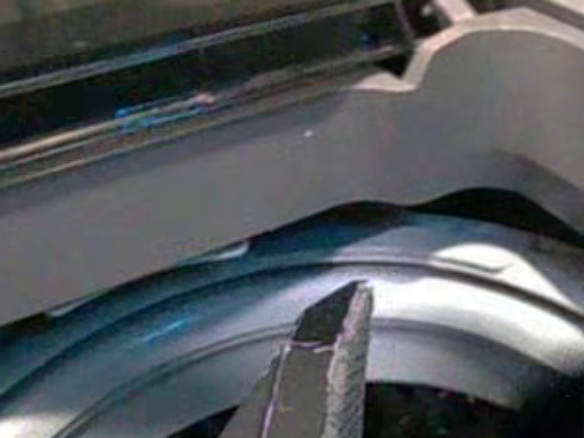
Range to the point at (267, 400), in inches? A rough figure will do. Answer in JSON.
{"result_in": 3}
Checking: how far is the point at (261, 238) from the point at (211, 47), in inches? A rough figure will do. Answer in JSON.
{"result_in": 4}
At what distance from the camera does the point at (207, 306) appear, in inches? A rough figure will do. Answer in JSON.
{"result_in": 16}
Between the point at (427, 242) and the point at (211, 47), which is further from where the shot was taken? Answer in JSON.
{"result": "point at (427, 242)"}
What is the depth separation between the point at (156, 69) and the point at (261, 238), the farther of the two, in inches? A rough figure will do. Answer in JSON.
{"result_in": 3}
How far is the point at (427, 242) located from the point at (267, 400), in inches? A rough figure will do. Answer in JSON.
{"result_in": 14}
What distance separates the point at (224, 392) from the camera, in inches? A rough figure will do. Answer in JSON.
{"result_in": 18}
